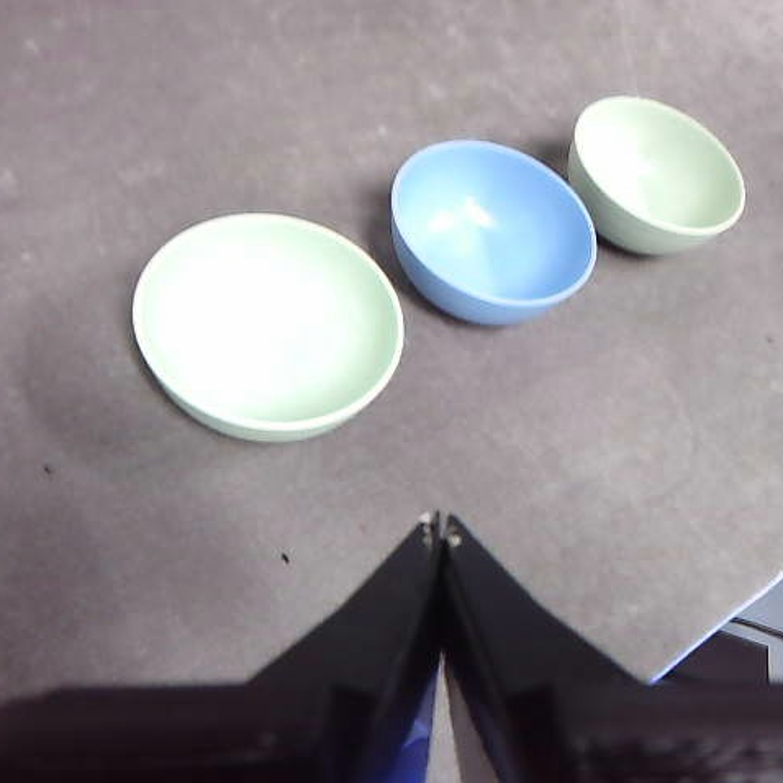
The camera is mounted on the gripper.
### Am I to the right of the blue bowl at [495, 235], meaning I should slide left?
(A) No
(B) Yes
(A) No

### With 92 centimetres more along my pointing direction, would I still be short of the blue bowl?
(A) Yes
(B) No
(B) No

